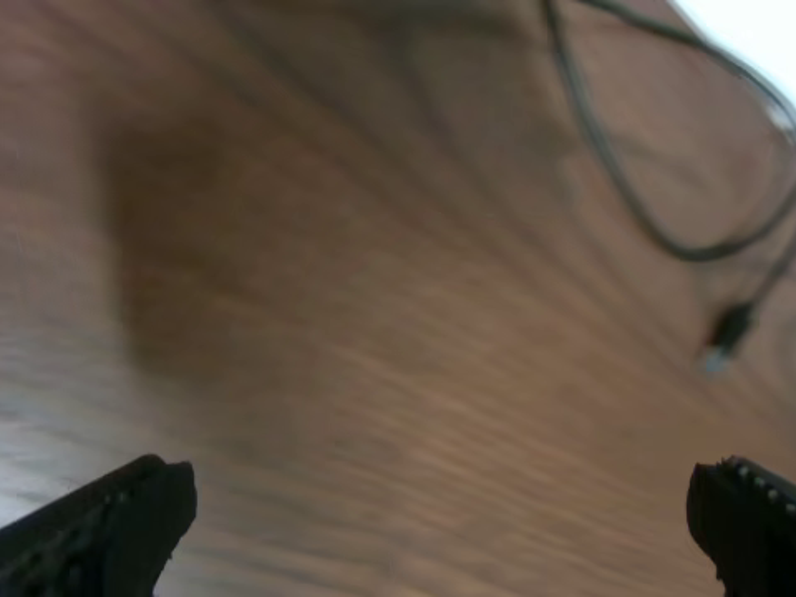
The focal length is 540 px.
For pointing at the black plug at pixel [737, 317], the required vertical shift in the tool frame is down.
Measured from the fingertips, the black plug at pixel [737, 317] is 26 cm away.
